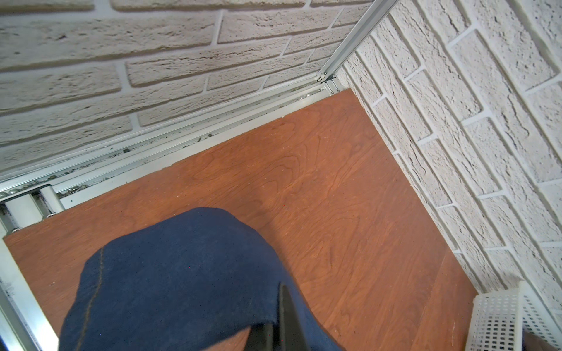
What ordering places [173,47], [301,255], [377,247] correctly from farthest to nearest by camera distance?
[377,247] → [301,255] → [173,47]

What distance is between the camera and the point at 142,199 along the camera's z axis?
0.27 metres

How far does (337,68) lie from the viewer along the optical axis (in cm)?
57.2

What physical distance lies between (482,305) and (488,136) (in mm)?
415

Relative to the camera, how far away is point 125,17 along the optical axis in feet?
0.59

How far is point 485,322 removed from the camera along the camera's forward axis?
1.555 ft

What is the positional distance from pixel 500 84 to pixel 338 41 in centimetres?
33.9

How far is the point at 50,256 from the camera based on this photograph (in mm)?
217

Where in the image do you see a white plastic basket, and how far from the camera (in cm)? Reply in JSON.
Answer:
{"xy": [501, 319], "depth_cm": 45.4}

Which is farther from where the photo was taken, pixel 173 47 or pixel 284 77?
pixel 284 77

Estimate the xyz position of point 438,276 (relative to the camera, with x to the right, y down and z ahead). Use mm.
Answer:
(422, 227, 509)

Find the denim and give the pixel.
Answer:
(182, 273)

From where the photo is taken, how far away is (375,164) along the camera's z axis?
52.7 cm

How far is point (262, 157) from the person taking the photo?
14.78 inches

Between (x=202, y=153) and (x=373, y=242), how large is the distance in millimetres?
397

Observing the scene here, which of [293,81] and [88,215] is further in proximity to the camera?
[293,81]

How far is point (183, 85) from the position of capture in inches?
11.77

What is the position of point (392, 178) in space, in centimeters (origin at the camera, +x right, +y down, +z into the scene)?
(32.4, -1.0, 54.3)

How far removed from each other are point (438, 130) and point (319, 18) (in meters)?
0.38
